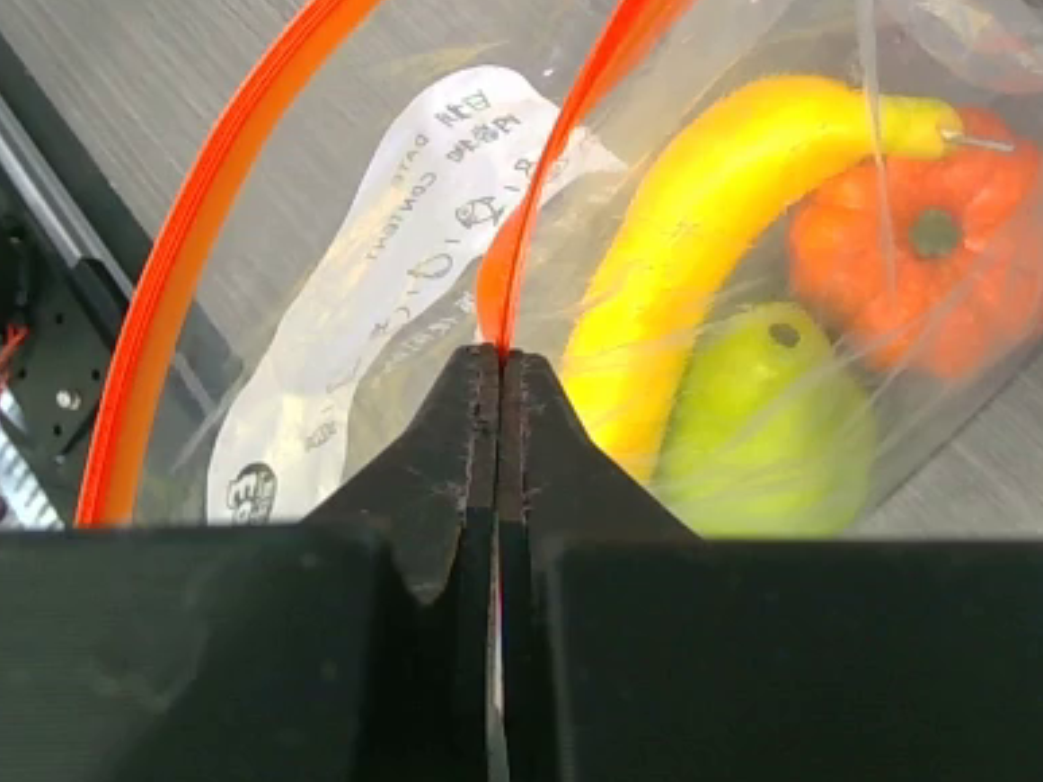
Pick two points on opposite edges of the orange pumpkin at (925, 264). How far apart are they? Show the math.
True size ~ 6.9 cm
Edge pixels: (827, 315), (1031, 210)
Size in pixels = sqrt((1031 - 827)**2 + (315 - 210)**2) = 229 px
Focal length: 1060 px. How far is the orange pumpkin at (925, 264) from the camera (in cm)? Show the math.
Distance = focal length * true size / size in pixels = 1060 * 6.9 / 229 = 31.9 cm
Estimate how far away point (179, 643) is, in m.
0.033
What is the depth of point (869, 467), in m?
0.336
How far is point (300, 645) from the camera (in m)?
0.035
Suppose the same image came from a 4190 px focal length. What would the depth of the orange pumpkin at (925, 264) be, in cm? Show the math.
Distance = focal length * true size / size in pixels = 4190 * 6.9 / 229 = 126.2 cm
